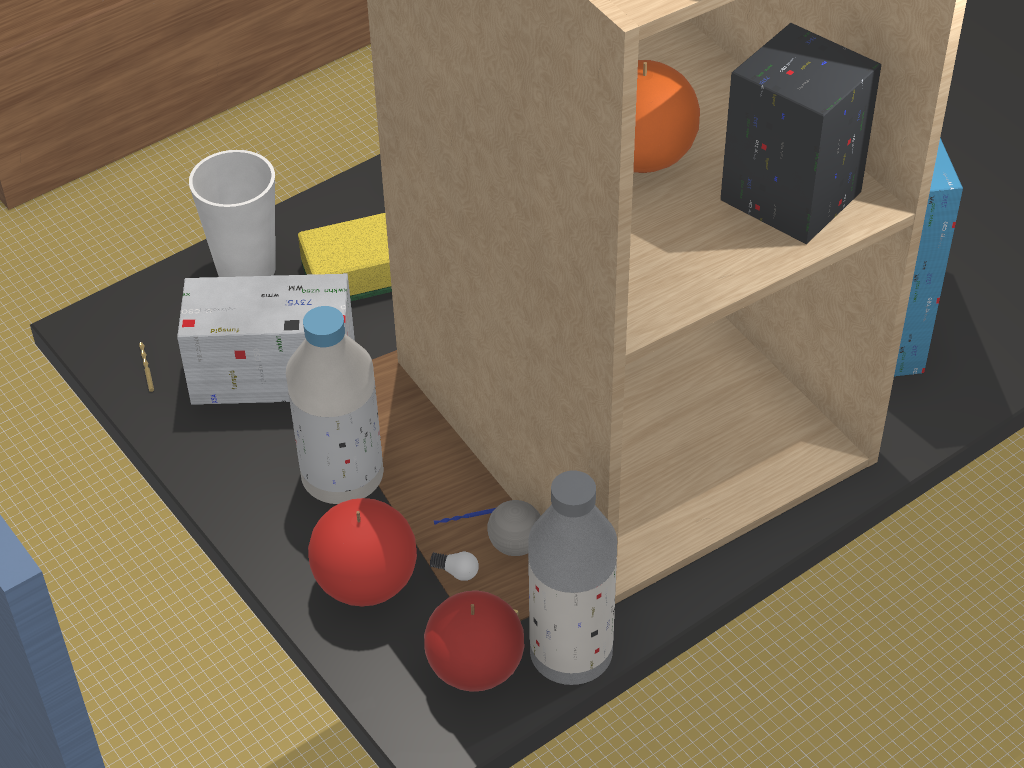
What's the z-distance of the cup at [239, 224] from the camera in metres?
Approximately 1.62 m
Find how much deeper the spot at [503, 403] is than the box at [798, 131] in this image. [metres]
Approximately 0.19 m
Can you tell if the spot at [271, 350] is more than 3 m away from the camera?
No
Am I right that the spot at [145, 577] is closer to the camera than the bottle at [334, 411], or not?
No
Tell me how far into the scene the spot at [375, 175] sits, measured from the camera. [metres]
Approximately 1.78 m
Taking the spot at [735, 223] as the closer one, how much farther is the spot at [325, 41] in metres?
Approximately 1.79 m
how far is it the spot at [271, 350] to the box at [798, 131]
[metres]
Approximately 0.50 m
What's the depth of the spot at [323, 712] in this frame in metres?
Approximately 2.31 m
